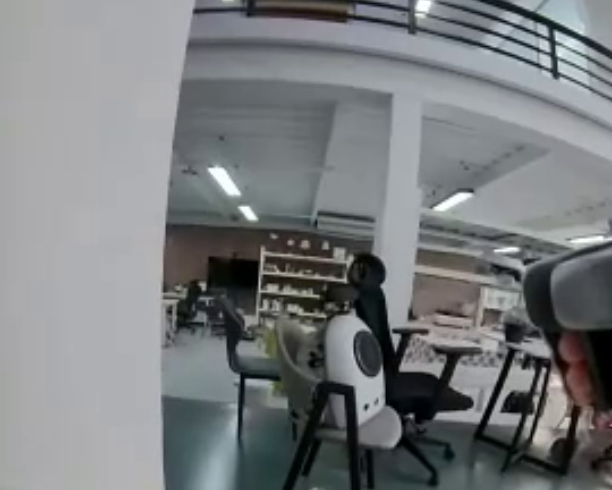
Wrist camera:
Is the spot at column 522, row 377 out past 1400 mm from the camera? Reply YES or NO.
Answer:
YES
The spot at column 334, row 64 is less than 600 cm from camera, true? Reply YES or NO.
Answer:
YES
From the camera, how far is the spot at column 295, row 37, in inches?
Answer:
About 96.4 in from the camera.
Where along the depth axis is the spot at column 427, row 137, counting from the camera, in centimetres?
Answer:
About 355.7 cm.
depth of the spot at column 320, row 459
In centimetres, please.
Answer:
Estimated at 161.1 cm.
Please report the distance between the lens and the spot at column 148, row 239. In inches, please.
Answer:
Roughly 20.7 in.
